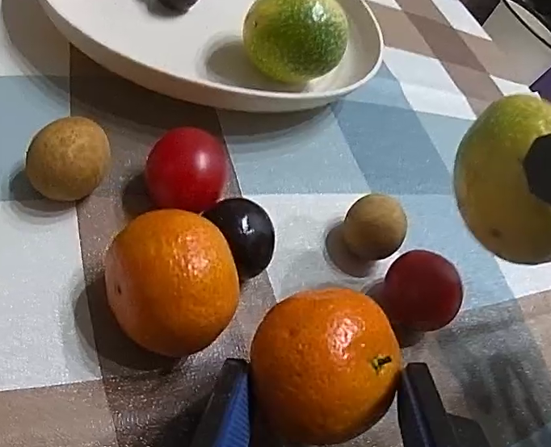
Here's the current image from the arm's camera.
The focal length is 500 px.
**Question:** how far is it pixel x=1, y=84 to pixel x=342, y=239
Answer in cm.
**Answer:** The estimated distance from pixel x=342, y=239 to pixel x=1, y=84 is 20.4 centimeters.

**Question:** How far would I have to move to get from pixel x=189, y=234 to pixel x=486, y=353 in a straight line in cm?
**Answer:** The Euclidean distance from pixel x=189, y=234 to pixel x=486, y=353 measures 19.1 centimeters.

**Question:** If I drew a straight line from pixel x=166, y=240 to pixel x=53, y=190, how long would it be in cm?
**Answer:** The distance of pixel x=166, y=240 from pixel x=53, y=190 is about 6.7 centimeters.

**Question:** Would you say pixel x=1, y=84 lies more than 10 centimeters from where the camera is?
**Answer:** Yes

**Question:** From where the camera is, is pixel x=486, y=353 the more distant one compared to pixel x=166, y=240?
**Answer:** Yes

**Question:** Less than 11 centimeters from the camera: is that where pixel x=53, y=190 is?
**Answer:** No

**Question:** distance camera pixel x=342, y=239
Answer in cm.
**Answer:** The camera's distance to pixel x=342, y=239 comes out to 26.4 centimeters.

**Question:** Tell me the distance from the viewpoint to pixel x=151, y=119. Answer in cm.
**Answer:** Seen from the camera, pixel x=151, y=119 lies at a depth of 25.9 centimeters.

